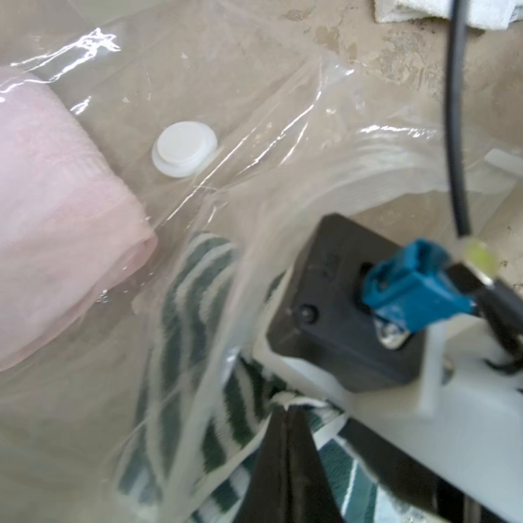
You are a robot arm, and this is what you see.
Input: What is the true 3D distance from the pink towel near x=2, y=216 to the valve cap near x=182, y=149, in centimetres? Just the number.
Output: 14.9
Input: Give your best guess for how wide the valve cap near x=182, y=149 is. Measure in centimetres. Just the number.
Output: 5.9
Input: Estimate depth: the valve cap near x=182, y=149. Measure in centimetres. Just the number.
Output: 26.8
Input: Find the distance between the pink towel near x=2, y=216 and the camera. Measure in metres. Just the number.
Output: 0.231
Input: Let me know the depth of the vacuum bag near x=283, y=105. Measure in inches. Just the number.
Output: 11.2
